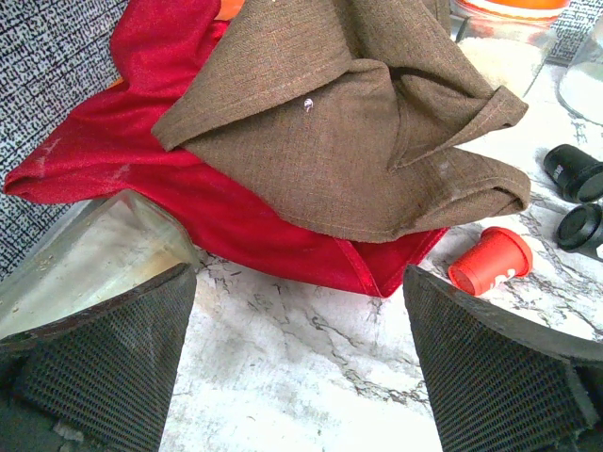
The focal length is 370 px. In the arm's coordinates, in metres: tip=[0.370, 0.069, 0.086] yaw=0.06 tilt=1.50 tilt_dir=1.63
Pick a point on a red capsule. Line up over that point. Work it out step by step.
Red capsule: pixel (490, 261)
Going straight down, the gripper lands at: (286, 340)
Offset right in the image ≈ 0.123 m
Offset up in the image ≈ 0.039 m
Image right, in the arm's axes = (cos(yaw), sin(yaw)) = (cos(0.06), sin(0.06)) = (0.998, 0.060)
Image up, in the arm's axes = (-sin(yaw), cos(yaw)) = (-0.060, 0.998)
Move = offset right × image right + offset up × image up = 0.123 × (0.998, 0.060) + 0.039 × (-0.060, 0.998) = (0.120, 0.046) m
New position = tip + move = (0.370, 0.069) + (0.120, 0.046) = (0.490, 0.115) m
Distance to move = √(0.120² + 0.046²) = 0.129 m
Lined up before moving (within 0.02 m)? 0.129 ≥ 0.02, so no
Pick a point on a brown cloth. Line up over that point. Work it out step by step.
Brown cloth: pixel (349, 122)
Going straight down, the gripper lands at: (286, 340)
Offset right in the image ≈ 0.041 m
Offset up in the image ≈ 0.132 m
Image right, in the arm's axes = (cos(yaw), sin(yaw)) = (cos(0.06), sin(0.06)) = (0.998, 0.060)
Image up, in the arm's axes = (-sin(yaw), cos(yaw)) = (-0.060, 0.998)
Move = offset right × image right + offset up × image up = 0.041 × (0.998, 0.060) + 0.132 × (-0.060, 0.998) = (0.033, 0.134) m
New position = tip + move = (0.370, 0.069) + (0.033, 0.134) = (0.403, 0.203) m
Distance to move = √(0.033² + 0.134²) = 0.138 m
Lined up before moving (within 0.02 m)? 0.138 ≥ 0.02, so no
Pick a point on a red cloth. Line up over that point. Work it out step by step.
Red cloth: pixel (113, 122)
Going straight down, the gripper lands at: (286, 340)
Offset right in the image ≈ -0.147 m
Offset up in the image ≈ 0.175 m
Image right, in the arm's axes = (cos(yaw), sin(yaw)) = (cos(0.06), sin(0.06)) = (0.998, 0.060)
Image up, in the arm's axes = (-sin(yaw), cos(yaw)) = (-0.060, 0.998)
Move = offset right × image right + offset up × image up = -0.147 × (0.998, 0.060) + 0.175 × (-0.060, 0.998) = (-0.157, 0.166) m
New position = tip + move = (0.370, 0.069) + (-0.157, 0.166) = (0.213, 0.235) m
Distance to move = √((-0.157)² + 0.166²) = 0.228 m
Lined up before moving (within 0.02 m)? 0.228 ≥ 0.02, so no
